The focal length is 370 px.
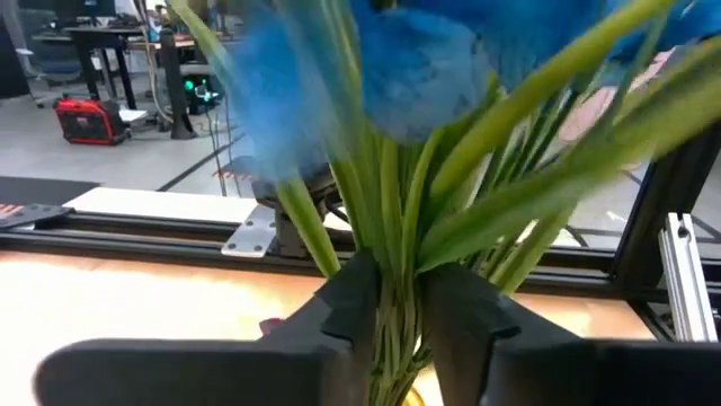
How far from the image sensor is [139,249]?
41.8cm

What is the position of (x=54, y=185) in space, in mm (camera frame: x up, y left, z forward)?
(154, 2272, 2657)

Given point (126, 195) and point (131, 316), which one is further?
point (126, 195)

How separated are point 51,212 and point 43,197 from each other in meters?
2.676

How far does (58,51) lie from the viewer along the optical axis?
3564 mm

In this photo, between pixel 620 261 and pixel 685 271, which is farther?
pixel 620 261

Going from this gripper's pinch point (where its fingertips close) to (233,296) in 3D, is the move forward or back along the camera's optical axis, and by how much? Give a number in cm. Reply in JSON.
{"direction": "forward", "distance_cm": 26.4}

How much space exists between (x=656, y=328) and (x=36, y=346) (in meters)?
0.554

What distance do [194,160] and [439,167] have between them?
3.438 m

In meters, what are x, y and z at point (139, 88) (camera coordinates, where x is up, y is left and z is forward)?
(1.320, 2.512, 4.052)

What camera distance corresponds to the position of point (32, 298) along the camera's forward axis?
0.363 m

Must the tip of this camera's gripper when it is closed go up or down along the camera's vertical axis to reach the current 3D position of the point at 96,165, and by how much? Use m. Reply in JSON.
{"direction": "up", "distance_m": 0.361}

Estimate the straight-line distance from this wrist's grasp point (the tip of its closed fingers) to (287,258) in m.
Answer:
0.307

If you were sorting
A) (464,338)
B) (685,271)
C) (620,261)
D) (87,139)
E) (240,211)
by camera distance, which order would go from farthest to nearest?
1. (87,139)
2. (240,211)
3. (620,261)
4. (685,271)
5. (464,338)

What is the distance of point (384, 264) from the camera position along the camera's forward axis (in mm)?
96

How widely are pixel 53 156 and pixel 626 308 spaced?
412.4 cm

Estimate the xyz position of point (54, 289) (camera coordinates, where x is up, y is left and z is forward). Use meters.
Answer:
(-0.086, 0.322, 0.376)

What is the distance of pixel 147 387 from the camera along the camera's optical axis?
3.6 cm

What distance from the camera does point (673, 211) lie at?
0.333 m

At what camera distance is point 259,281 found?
0.393 metres

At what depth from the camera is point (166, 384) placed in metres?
0.036

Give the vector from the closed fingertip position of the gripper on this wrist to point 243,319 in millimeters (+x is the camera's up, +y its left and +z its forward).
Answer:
(-88, 123, 235)

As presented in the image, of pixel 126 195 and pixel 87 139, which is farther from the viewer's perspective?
pixel 87 139

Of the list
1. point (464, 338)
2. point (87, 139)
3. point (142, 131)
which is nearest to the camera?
point (464, 338)

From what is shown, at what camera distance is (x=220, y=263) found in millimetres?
408

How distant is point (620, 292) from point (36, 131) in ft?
16.548

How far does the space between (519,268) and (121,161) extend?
145.14 inches
